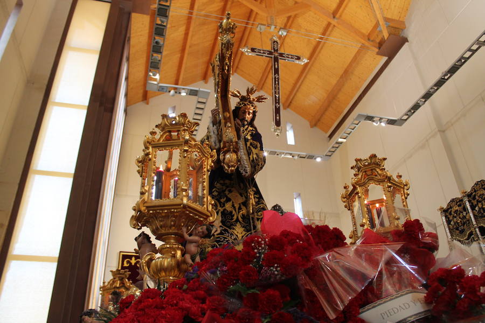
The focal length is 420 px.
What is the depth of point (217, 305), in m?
1.203
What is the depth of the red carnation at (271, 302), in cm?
111.3
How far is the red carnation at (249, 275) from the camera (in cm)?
116.7
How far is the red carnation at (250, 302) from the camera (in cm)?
116.8
